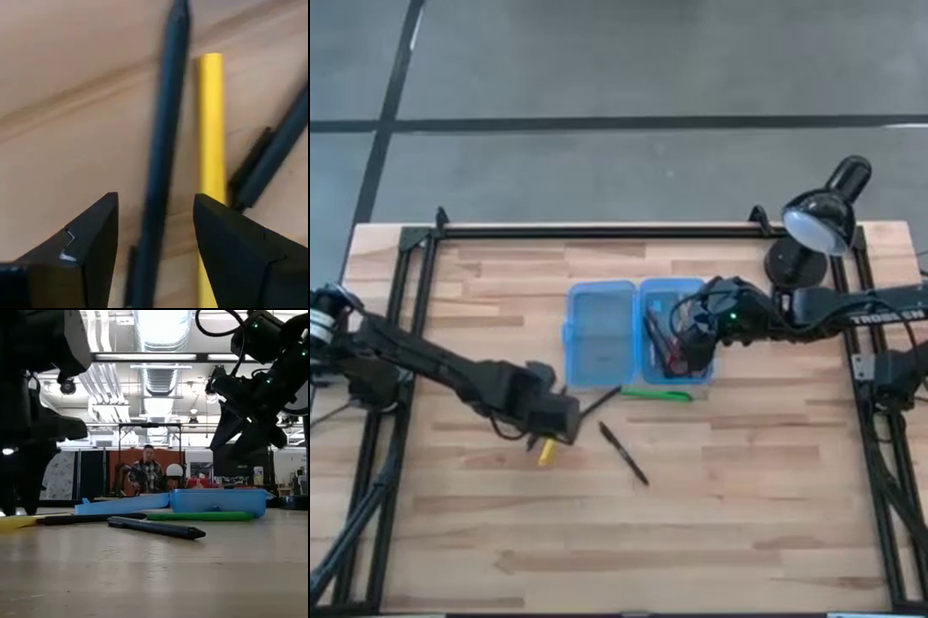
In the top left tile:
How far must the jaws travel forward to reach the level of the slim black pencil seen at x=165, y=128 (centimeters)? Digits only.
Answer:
2.4
